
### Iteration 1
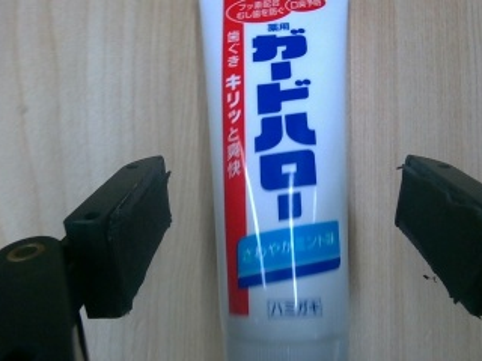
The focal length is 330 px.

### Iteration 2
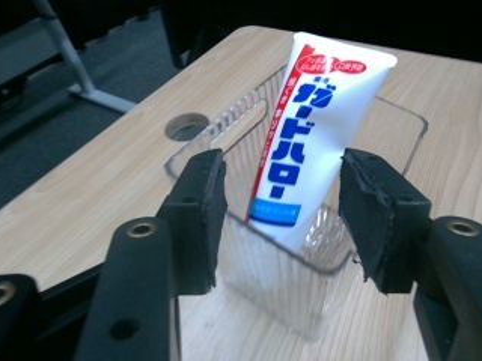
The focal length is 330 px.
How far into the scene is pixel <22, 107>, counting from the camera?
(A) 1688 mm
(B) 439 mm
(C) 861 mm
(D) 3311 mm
A
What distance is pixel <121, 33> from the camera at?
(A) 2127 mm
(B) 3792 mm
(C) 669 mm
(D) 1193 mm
A
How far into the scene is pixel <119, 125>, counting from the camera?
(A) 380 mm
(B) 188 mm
A
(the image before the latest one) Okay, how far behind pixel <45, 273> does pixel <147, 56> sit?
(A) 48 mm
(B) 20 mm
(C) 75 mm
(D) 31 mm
C
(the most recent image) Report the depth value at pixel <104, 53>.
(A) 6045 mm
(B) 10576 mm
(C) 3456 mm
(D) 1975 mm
D
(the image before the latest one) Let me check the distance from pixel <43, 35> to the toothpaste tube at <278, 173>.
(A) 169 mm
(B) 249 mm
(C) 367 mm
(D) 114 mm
D
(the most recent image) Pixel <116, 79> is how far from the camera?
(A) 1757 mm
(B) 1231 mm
A
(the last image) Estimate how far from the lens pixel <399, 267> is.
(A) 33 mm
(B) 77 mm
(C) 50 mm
B
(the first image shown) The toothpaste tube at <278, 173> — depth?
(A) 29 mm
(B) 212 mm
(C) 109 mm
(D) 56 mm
C
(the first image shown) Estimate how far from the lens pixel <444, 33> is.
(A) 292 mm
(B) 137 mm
B
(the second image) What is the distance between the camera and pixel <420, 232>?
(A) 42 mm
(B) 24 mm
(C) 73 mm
C
